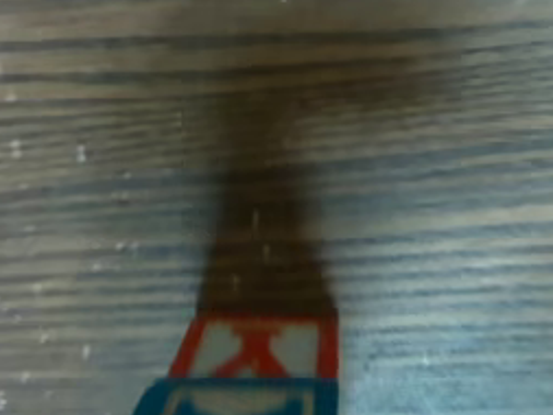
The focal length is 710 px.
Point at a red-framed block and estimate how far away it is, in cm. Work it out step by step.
Position in the image: (241, 346)
Endpoints: (182, 345), (338, 347)
Size in the image = sqrt((338 - 182)**2 + (347 - 345)**2) = 156 px
Actual size ~ 2.9 cm
Distance = focal length * actual size / size in the image = 710 * 2.9 / 156 = 13.2 cm
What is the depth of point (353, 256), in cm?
14.0
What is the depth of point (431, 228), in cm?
13.7
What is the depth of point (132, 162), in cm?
13.6
